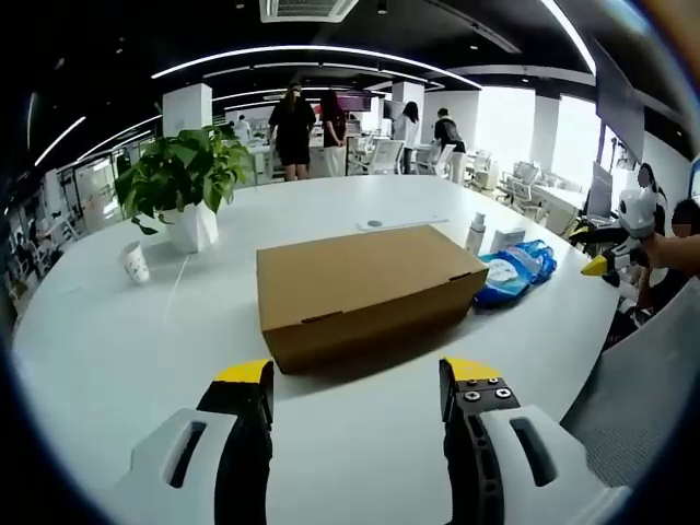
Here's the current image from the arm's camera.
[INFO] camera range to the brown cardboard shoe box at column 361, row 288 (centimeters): 25.2
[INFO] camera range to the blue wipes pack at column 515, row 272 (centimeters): 37.4
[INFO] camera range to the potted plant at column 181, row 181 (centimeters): 34.9
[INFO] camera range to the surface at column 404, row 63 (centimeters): 402.4
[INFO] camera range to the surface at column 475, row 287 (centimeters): 29.5
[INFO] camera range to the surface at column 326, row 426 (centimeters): 19.7
